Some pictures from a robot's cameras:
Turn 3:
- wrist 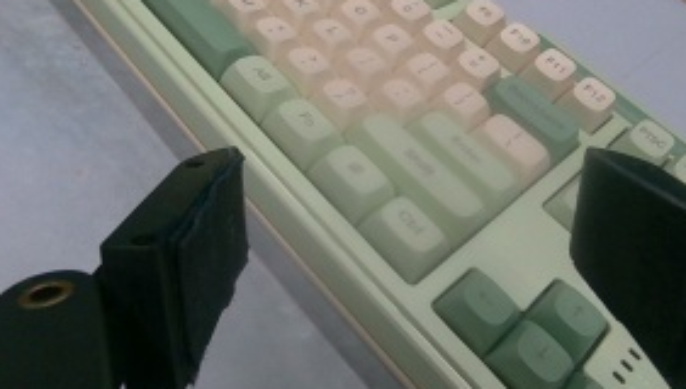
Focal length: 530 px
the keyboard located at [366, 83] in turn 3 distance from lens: 185 millimetres.
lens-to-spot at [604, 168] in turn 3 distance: 91 millimetres.
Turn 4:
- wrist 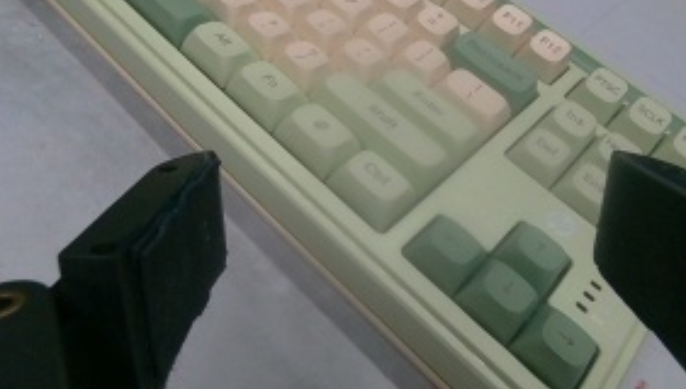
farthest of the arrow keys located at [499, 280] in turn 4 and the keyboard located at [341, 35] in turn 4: The keyboard.
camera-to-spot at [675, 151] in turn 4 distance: 184 millimetres.
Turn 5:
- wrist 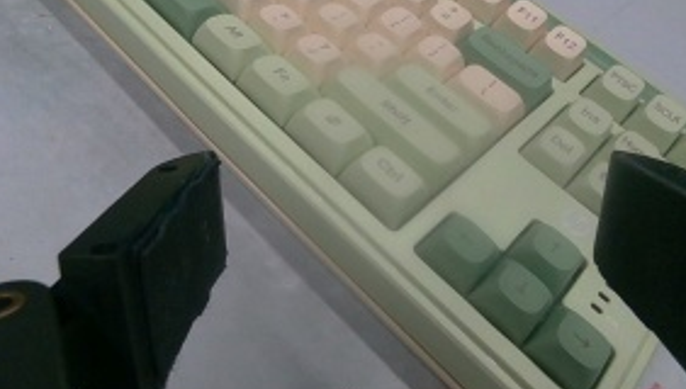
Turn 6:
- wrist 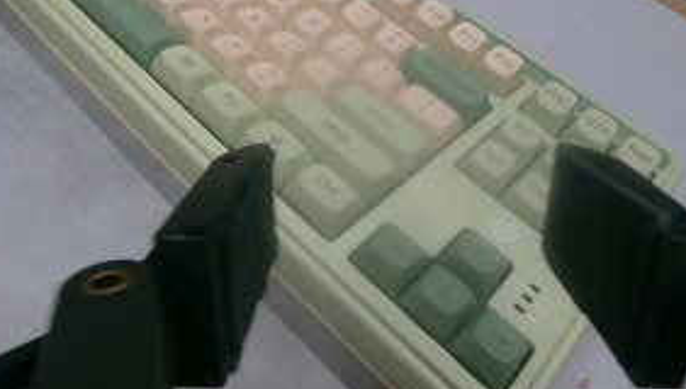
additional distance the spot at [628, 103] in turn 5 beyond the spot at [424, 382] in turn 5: 40 millimetres.
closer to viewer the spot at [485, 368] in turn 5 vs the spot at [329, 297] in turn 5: The spot at [485, 368] in turn 5.
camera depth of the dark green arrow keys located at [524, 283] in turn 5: 139 millimetres.
